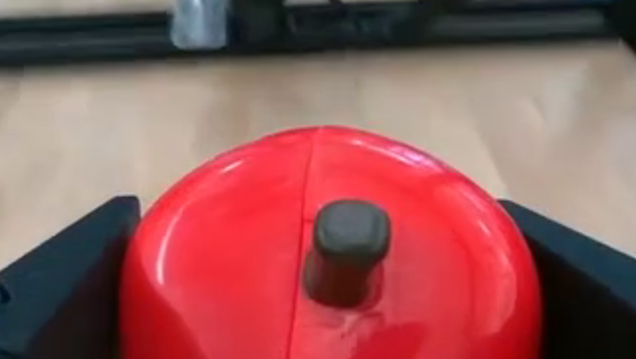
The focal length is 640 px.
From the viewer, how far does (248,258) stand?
0.075 meters

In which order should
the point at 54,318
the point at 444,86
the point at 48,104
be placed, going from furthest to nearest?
the point at 444,86, the point at 48,104, the point at 54,318

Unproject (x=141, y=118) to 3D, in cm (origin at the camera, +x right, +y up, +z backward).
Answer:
(-15.1, 5.3, -53.6)

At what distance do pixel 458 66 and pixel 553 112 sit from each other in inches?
3.74

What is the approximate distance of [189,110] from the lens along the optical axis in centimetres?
54.6

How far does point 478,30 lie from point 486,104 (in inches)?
3.88

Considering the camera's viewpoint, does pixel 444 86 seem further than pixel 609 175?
Yes

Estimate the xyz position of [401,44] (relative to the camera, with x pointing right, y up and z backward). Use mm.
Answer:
(79, 130, -617)

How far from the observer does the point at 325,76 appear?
58.9 cm

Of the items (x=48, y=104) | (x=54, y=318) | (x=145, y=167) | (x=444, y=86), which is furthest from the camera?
(x=444, y=86)

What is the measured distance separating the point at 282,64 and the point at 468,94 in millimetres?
171

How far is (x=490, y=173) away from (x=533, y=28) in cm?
20.6

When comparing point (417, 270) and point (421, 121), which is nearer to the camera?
point (417, 270)

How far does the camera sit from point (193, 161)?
0.502 meters

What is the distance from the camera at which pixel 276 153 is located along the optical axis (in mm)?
85

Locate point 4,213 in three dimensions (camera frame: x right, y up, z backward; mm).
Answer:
(-229, -25, -454)

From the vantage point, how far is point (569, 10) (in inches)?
25.92

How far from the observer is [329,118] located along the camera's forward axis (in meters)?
0.547

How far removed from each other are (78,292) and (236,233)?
19 millimetres

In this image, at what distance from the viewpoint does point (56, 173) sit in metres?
0.486

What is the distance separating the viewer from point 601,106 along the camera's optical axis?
573mm

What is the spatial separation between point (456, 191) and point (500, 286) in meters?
0.013

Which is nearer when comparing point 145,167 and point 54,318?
point 54,318
